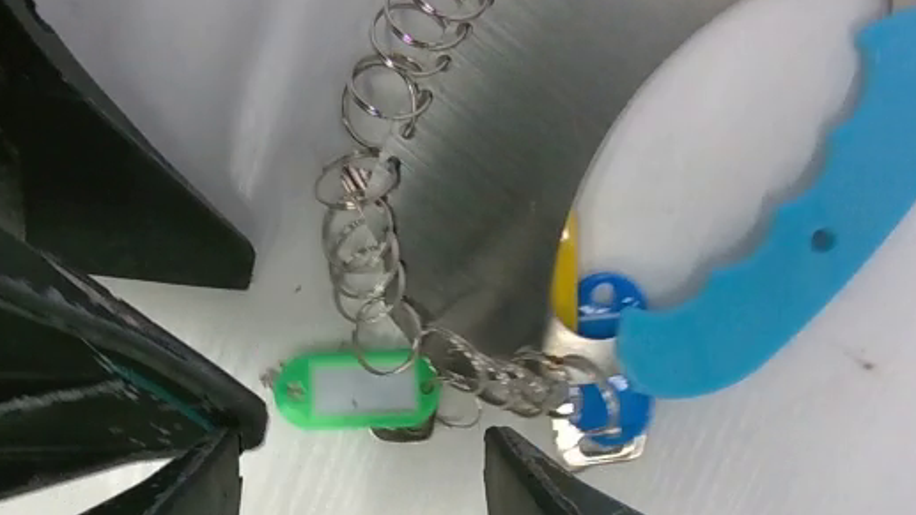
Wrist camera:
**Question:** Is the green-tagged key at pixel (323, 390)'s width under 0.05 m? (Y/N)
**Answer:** Y

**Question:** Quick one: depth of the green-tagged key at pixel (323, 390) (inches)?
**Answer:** 8 in

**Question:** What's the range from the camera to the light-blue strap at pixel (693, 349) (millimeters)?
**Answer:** 183 mm

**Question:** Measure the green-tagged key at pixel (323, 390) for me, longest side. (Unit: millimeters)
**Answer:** 48 mm

